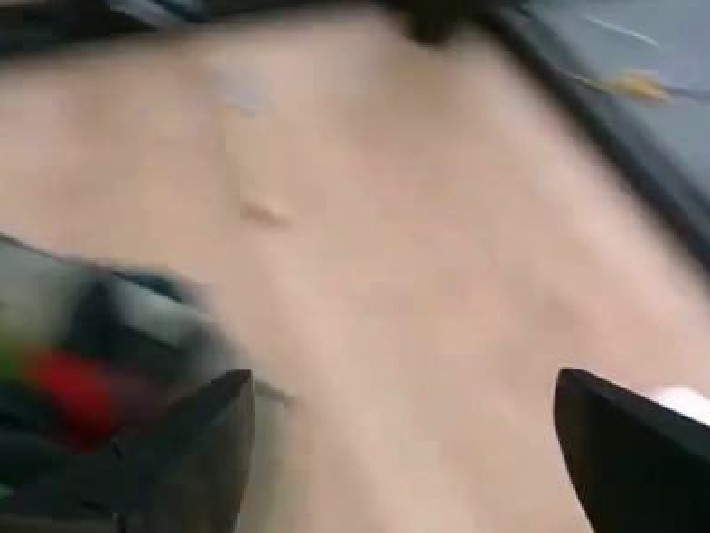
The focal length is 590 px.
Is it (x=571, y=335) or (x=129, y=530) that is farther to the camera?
(x=571, y=335)

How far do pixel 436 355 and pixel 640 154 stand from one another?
10.13 inches

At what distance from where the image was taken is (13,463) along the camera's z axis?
190 millimetres

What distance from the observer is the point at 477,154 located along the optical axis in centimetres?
49.3

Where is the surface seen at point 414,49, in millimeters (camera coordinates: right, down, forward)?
(56, -204, 564)

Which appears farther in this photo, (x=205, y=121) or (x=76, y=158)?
(x=205, y=121)

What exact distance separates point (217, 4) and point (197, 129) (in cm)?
14.7

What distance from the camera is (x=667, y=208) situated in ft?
1.515

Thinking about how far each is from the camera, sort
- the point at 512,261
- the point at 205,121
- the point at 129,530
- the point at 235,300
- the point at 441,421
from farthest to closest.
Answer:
the point at 205,121 > the point at 512,261 > the point at 235,300 > the point at 441,421 > the point at 129,530

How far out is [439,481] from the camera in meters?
0.334

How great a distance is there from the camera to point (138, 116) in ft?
1.548

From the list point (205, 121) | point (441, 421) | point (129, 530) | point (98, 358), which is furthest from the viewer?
point (205, 121)

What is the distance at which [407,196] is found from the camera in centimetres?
45.8

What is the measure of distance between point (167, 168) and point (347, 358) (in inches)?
8.05

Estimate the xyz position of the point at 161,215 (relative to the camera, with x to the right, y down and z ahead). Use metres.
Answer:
(-0.139, -0.036, 0.418)

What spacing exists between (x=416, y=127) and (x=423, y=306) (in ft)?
0.582

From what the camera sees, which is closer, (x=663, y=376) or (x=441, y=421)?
(x=441, y=421)

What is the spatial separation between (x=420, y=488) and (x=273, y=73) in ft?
1.213

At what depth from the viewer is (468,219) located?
0.451 metres

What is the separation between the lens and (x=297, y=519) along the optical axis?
1.026 feet

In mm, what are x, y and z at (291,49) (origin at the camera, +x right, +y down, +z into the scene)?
(-58, -197, 542)

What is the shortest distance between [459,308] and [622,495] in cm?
32.5

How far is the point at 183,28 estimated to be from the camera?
534 millimetres
